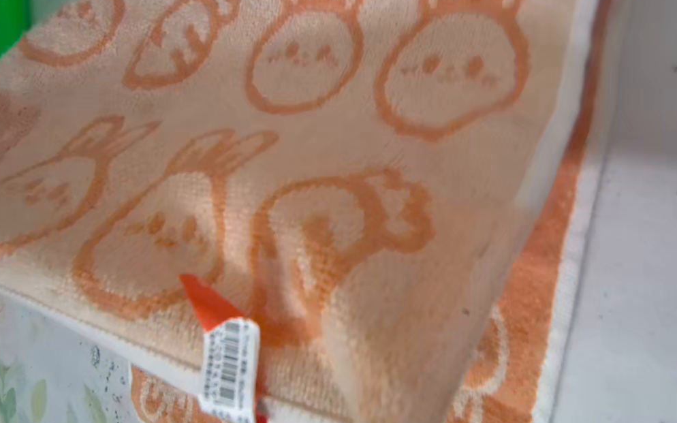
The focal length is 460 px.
Query: What is the distance between the camera and the point at column 426, row 411?
Result: 3.1 inches
Query: Between the point at column 366, row 131 and the point at column 524, row 9, how far is it?
Result: 2.2 inches
Query: Is it the point at column 161, row 51 or the point at column 530, row 105 that's closer to the camera?
Result: The point at column 530, row 105
Query: hey which is further back, the point at column 366, row 131 or the point at column 564, row 13
Result: The point at column 366, row 131
Query: Please verify whether the lens is less than 12 inches from the point at column 524, row 9. Reply YES or NO.
Result: YES
Query: what depth is the point at column 601, row 209 at
Result: 5.3 inches
